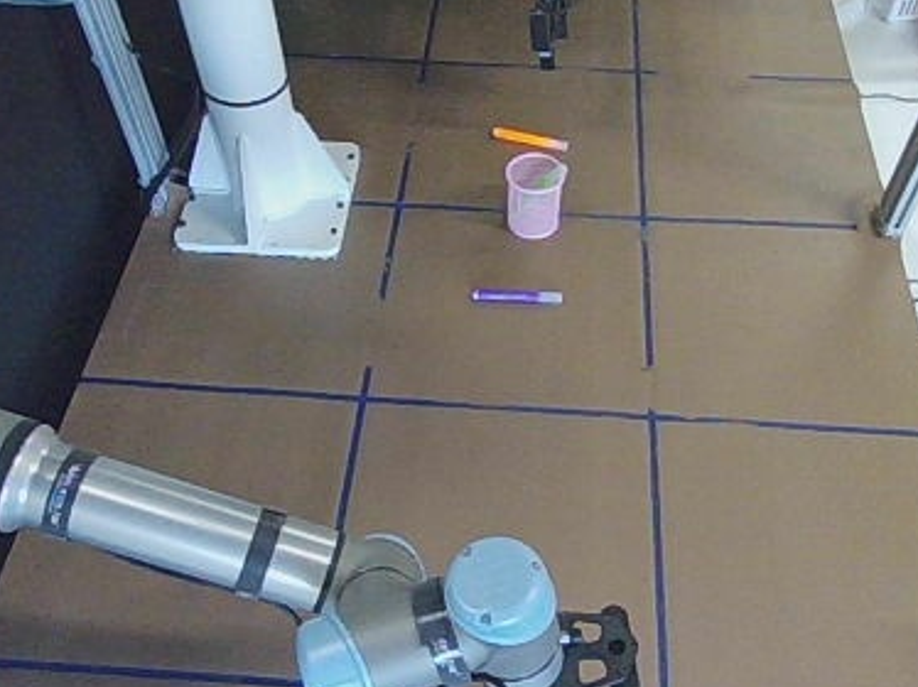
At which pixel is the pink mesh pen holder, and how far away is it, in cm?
(533, 192), 139.6 cm
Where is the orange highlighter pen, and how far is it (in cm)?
(551, 143), 157.1 cm
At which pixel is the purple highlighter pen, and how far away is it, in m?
(482, 293), 1.365 m
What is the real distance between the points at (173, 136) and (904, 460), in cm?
117.2
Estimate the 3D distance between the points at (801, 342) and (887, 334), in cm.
12.8
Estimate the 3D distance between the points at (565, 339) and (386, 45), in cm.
80.4
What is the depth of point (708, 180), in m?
1.515
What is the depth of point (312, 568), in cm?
76.8
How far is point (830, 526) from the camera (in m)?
1.145
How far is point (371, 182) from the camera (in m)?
1.512
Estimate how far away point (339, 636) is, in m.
0.656
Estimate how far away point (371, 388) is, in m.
1.265
